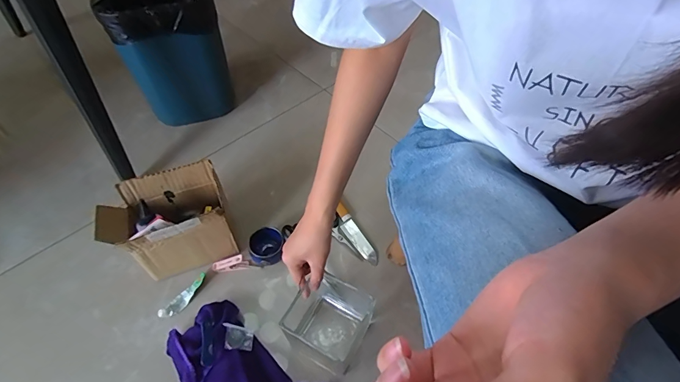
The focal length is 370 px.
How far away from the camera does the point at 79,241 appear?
0.678 metres

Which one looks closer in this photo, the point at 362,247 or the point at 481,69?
the point at 481,69

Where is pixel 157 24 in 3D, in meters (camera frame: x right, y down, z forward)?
(-0.316, -0.290, 0.650)

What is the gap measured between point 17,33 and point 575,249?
1.447 m

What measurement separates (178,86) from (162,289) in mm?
410

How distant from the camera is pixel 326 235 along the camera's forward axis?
1.620 feet

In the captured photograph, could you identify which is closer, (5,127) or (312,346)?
(312,346)

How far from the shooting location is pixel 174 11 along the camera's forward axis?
0.645 meters

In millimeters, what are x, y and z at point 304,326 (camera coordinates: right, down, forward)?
(-55, 210, 583)

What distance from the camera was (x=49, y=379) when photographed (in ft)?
1.758

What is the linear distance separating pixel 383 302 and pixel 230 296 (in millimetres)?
251

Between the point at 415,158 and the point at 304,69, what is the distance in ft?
2.267

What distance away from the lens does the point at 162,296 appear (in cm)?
62.5

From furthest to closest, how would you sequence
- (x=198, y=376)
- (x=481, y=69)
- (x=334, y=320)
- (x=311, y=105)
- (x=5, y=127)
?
(x=5, y=127), (x=311, y=105), (x=334, y=320), (x=198, y=376), (x=481, y=69)

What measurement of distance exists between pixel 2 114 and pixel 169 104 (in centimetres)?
71.3

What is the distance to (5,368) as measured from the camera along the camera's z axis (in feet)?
1.765

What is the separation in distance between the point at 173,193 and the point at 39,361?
0.303 meters

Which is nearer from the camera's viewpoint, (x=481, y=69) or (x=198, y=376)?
(x=481, y=69)

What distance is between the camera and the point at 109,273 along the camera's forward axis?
0.644 meters

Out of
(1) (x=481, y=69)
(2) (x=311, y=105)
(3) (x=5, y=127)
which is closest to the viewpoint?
(1) (x=481, y=69)

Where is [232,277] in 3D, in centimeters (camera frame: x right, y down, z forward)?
(-18.3, 14.8, 63.6)

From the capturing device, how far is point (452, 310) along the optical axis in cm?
23.0

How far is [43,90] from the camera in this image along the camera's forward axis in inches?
45.89
